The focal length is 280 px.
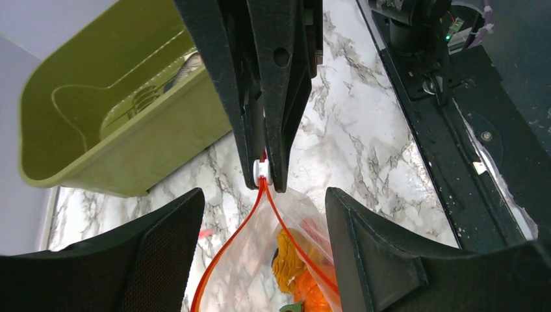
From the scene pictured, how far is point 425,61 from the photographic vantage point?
411mm

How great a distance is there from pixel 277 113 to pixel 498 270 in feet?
0.389

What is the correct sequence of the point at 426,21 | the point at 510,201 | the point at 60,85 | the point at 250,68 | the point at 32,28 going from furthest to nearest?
the point at 32,28 → the point at 60,85 → the point at 426,21 → the point at 510,201 → the point at 250,68

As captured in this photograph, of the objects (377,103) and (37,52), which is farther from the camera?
(37,52)

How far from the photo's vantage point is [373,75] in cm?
44.5

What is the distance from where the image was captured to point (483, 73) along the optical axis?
15.03 inches

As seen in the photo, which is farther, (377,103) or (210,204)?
(210,204)

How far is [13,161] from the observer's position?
1.928ft

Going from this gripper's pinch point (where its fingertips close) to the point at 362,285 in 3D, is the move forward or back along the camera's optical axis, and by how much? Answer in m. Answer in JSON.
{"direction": "back", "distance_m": 0.062}

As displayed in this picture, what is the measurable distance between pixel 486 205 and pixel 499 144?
0.078 meters

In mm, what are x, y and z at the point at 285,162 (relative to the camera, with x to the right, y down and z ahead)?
(4, 2, 169)

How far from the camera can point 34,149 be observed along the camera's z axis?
1.414 ft

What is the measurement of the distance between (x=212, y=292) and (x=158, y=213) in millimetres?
352

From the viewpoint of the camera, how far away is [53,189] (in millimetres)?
622

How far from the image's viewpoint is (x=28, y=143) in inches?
16.91

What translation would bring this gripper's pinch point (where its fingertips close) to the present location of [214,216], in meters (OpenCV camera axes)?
(-0.095, 0.074, 0.304)

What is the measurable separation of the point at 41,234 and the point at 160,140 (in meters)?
0.416

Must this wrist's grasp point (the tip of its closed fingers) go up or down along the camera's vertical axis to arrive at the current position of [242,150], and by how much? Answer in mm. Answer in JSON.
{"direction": "up", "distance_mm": 24}

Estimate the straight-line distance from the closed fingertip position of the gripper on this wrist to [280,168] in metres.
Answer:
0.021

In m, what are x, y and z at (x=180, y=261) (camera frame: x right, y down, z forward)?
(-0.037, 0.039, 0.108)

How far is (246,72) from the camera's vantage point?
0.477 feet

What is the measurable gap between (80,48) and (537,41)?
71.6 centimetres

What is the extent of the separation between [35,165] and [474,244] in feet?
1.971

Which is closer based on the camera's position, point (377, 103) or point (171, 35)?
point (377, 103)

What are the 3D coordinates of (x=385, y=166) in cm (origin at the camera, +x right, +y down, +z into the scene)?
(14.8, 1.0, 38.7)

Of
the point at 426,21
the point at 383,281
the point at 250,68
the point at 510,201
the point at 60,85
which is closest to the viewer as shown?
the point at 383,281

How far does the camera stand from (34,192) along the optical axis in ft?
1.993
